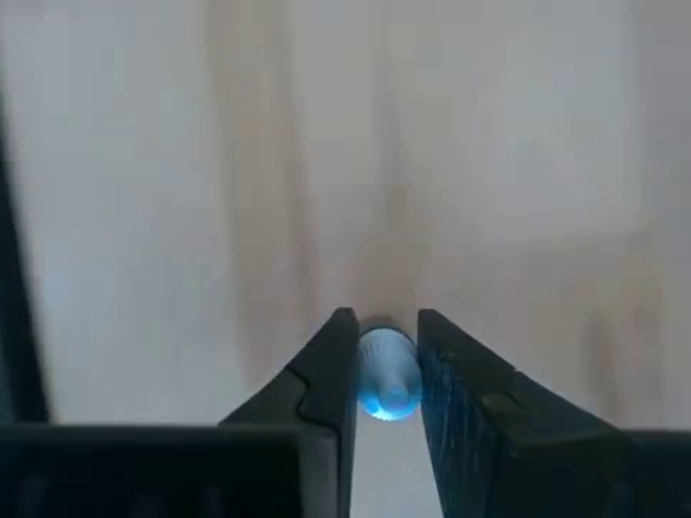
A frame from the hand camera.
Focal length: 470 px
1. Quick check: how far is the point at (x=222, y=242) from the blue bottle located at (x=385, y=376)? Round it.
I'd say 7 centimeters.
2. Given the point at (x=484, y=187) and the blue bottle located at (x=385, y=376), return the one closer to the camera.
Looks like the blue bottle located at (x=385, y=376).
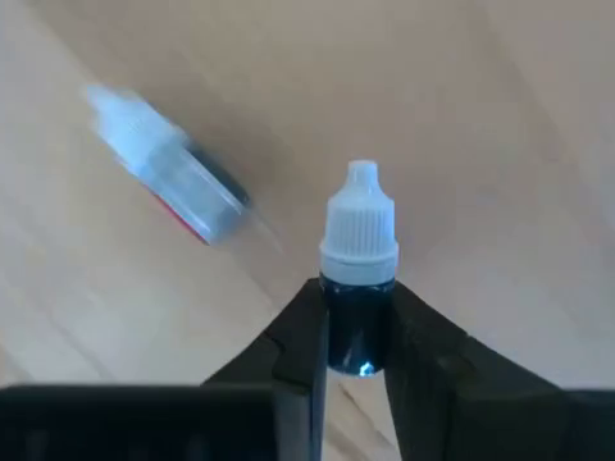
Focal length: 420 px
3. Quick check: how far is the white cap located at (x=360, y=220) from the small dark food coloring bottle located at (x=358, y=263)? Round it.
I'd say 1 centimeter.
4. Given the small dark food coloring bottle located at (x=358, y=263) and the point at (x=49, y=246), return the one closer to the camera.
Looks like the small dark food coloring bottle located at (x=358, y=263).
